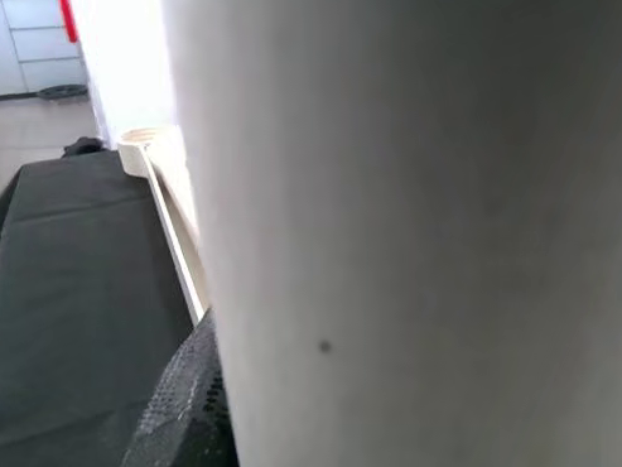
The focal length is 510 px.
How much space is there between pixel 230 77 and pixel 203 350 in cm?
3.9

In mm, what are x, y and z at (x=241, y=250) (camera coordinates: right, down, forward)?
(-8, 2, 56)

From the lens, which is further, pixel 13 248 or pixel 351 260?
pixel 13 248

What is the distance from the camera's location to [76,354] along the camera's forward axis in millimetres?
325

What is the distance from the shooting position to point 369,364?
0.179 ft

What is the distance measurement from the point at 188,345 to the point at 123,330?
0.29 metres

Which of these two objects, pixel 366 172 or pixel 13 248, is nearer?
pixel 366 172

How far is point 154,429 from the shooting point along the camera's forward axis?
66mm

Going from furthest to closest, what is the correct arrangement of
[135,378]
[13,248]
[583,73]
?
[13,248], [135,378], [583,73]

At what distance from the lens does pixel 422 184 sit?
4.6 centimetres

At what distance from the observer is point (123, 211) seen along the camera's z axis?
1.617 feet

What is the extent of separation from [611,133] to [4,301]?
41.3cm

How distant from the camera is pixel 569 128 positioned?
4.2 cm

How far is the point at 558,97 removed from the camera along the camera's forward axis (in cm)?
4.1

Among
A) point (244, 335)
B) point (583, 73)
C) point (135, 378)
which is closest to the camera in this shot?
point (583, 73)

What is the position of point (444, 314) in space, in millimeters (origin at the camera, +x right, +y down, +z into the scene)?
(13, 8, 51)

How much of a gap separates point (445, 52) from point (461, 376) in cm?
3.3

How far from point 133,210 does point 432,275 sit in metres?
0.48

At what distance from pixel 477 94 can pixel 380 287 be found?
2.1 centimetres

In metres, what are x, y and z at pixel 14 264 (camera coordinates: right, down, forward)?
(-0.234, 0.024, 0.416)

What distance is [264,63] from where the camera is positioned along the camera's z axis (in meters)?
0.05

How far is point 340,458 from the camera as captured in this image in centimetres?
6.2

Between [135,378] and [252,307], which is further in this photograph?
[135,378]
